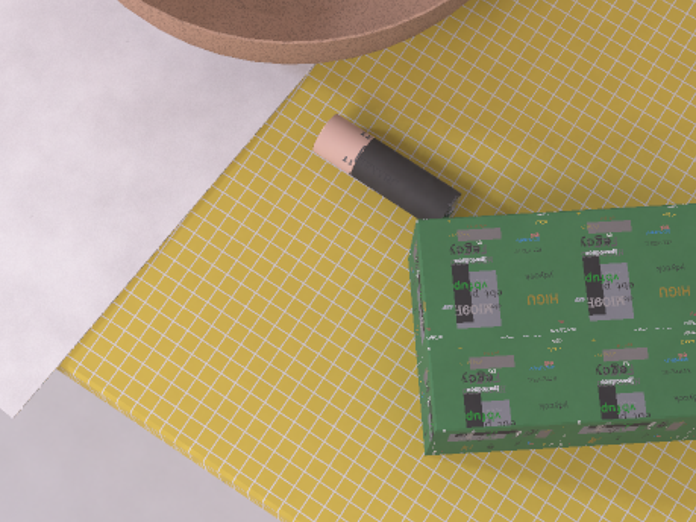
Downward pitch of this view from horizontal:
74°
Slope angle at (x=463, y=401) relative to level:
0°
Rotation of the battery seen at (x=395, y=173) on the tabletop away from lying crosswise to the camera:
34°
